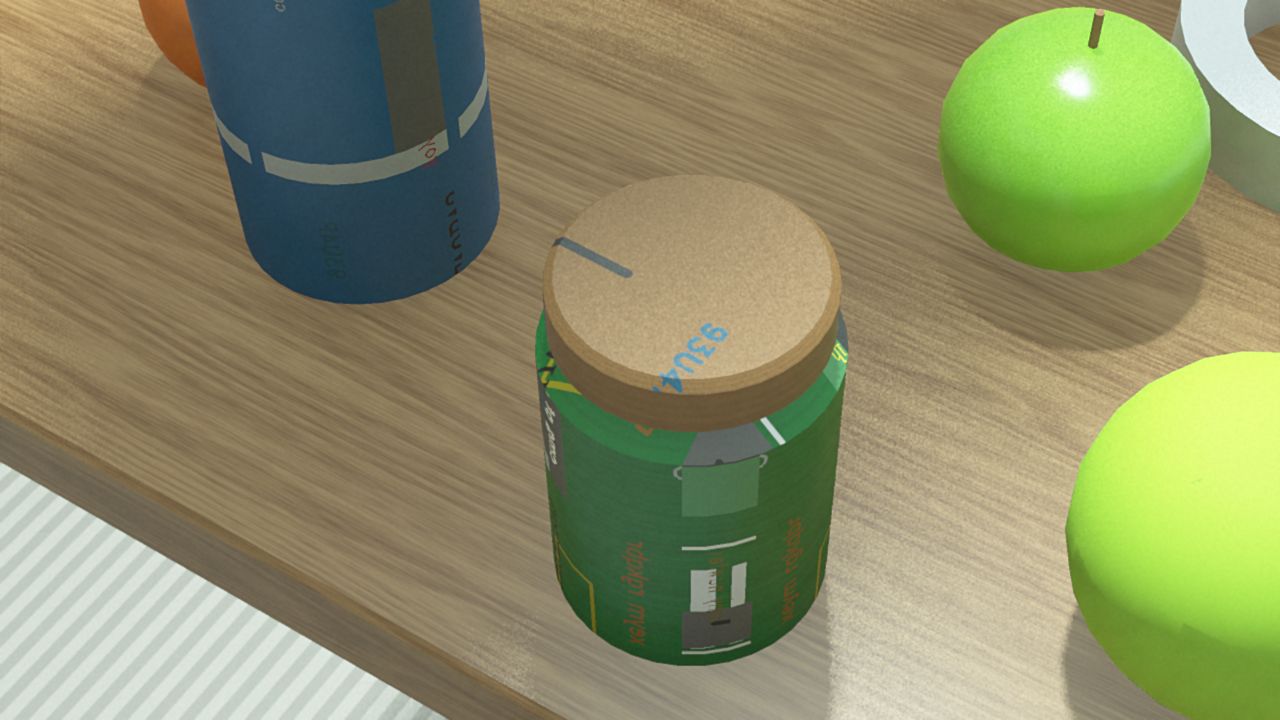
**Question:** Out of the jar at (691, 415) and point (381, 155), which one is the farther away? Answer in JSON.
**Answer:** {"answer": "point (381, 155)"}

**Question:** Is point (194, 668) more distant from the camera than 290 centimeters? Answer in JSON.
**Answer:** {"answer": false}

**Question:** what depth is point (498, 143) at
Measure in cm. Roughly is fine. Answer in JSON.
**Answer:** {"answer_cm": 53}

**Question:** Report the depth value at point (1076, 9). Measure in cm. Roughly is fine. Answer in JSON.
**Answer:** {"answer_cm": 47}

**Question:** What is the direct line distance between the jar at (691, 415) and point (381, 155)? Measure in cm. Roughly is fine. Answer in JSON.
**Answer:** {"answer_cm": 13}

**Question:** Please tell me the depth of point (883, 437) as seen from the camera. Measure in cm. Roughly is fine. Answer in JSON.
**Answer:** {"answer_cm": 46}

